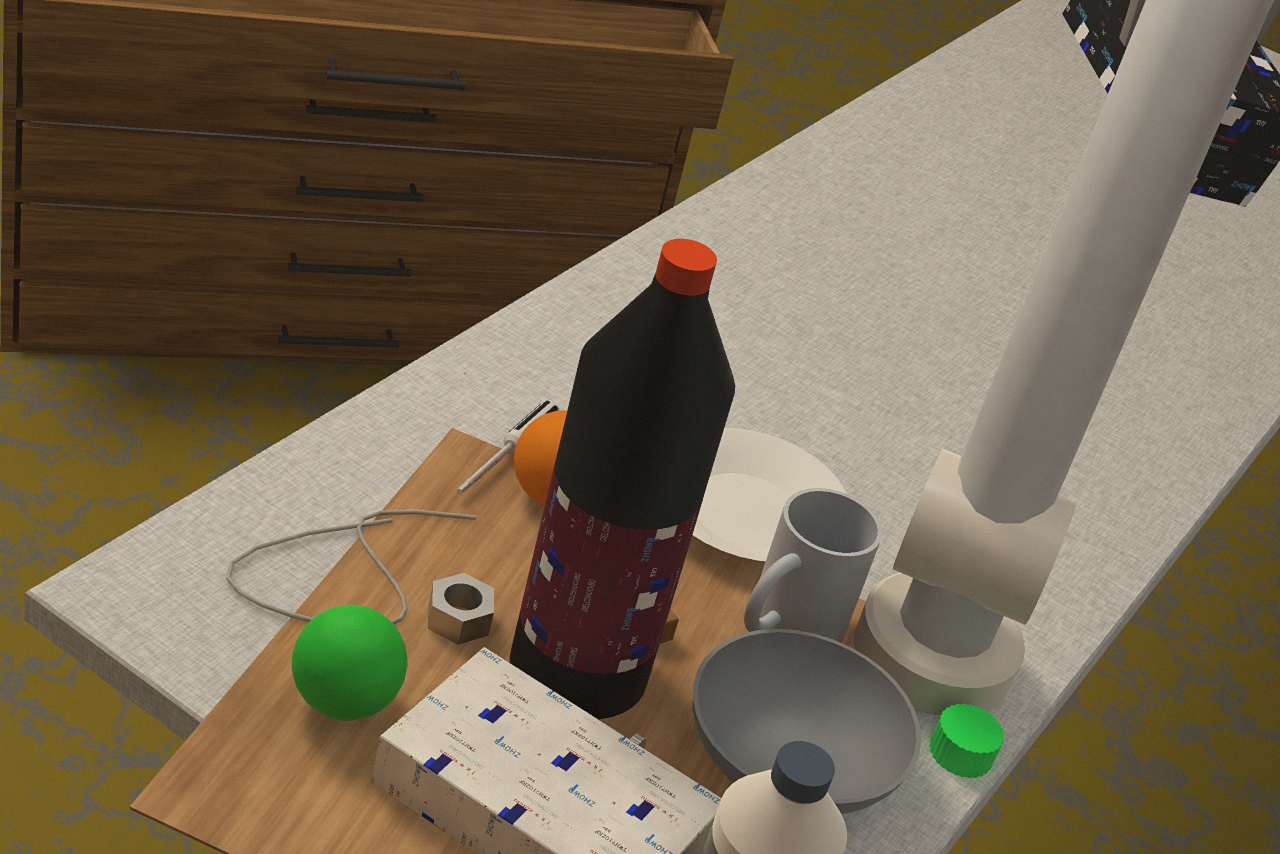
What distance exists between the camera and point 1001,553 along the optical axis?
3.823ft

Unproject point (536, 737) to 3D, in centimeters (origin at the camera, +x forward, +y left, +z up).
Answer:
(109.2, 5.9, -17.7)

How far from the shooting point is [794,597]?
4.018 ft

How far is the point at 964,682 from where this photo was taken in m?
1.21

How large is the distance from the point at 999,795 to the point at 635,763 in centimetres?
135.6

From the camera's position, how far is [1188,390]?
1612 millimetres

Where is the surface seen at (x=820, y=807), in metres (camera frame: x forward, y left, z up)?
(0.971, -0.091, -0.192)

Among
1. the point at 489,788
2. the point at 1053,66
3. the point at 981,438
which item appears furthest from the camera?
the point at 1053,66

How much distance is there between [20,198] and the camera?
2473 millimetres

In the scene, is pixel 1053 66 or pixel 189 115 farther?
pixel 189 115

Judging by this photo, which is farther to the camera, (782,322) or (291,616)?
(782,322)

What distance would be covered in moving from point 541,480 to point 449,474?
7.8cm

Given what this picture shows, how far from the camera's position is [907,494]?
1416 mm

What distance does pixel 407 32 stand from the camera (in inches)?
90.09

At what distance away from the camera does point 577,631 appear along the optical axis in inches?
44.24

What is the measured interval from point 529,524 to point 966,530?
0.990ft

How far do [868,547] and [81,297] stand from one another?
63.97 inches
